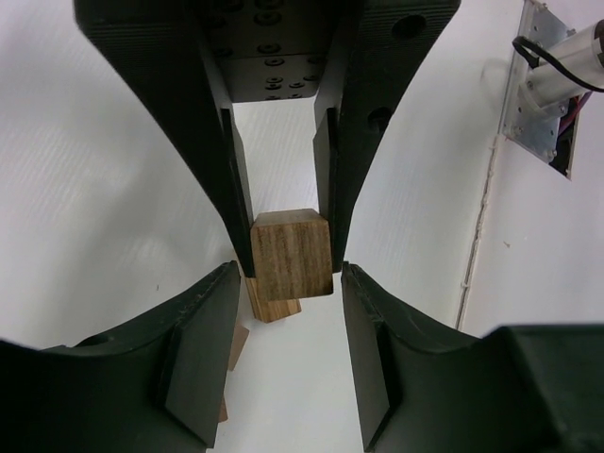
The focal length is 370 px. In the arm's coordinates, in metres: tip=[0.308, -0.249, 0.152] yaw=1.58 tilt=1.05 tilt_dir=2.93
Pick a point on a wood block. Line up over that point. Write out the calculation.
Wood block: pixel (290, 240)
Going straight down, the gripper lands at: (288, 272)
Gap right in the picture ≈ -0.003 m
Gap up in the picture ≈ 0.012 m
Picture right, in the arm's axes = (cos(yaw), sin(yaw)) = (cos(1.58), sin(1.58)) = (-0.009, 1.000)
Picture up, in the arm's axes = (-sin(yaw), cos(yaw)) = (-1.000, -0.009)
Move = gap right × picture right + gap up × picture up = -0.003 × (-0.009, 1.000) + 0.012 × (-1.000, -0.009) = (-0.012, -0.003) m
Goal = tip + move = (0.308, -0.249) + (-0.012, -0.003) = (0.296, -0.252) m
Distance to move = √((-0.012)² + (-0.003)²) = 0.012 m
Lined up to begin with (within 0.02 m)? 0.012 < 0.02, so yes
